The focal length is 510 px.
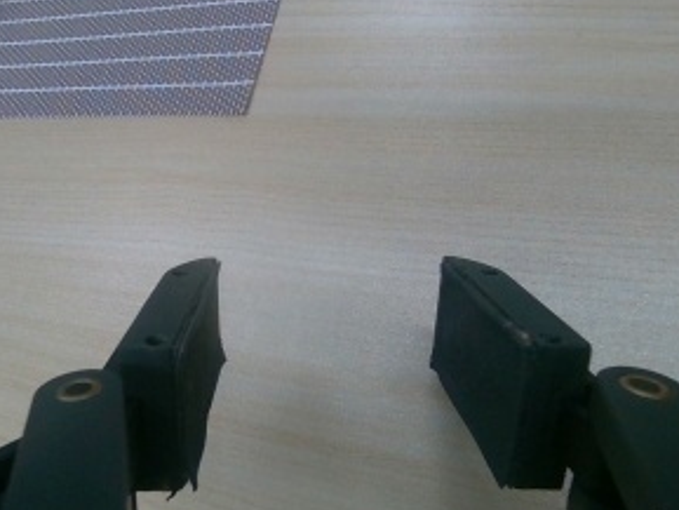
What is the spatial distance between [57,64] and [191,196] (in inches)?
3.59

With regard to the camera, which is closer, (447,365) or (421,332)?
(447,365)

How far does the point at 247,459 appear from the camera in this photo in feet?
0.419

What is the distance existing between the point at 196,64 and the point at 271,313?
0.100m

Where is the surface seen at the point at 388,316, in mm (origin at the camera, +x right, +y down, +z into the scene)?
(13, 16, 137)

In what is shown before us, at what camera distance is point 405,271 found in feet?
0.461

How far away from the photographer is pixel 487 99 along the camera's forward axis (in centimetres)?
15.6

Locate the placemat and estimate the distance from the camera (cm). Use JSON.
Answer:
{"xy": [19, 48], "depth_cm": 19.9}

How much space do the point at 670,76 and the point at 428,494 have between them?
12.8 cm

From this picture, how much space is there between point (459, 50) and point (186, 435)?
14.2 centimetres

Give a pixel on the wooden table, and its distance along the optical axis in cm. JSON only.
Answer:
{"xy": [489, 153], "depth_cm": 15.0}

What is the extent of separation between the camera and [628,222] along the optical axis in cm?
13.6

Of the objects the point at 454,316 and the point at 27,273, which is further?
the point at 27,273

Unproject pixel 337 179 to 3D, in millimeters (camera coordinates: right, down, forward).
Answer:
(-1, -23, 155)

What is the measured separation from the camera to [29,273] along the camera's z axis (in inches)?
6.32

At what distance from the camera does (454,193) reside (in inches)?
5.77

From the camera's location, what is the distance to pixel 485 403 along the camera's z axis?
85 millimetres

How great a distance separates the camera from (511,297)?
3.38 inches

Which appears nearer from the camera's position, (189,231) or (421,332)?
(421,332)
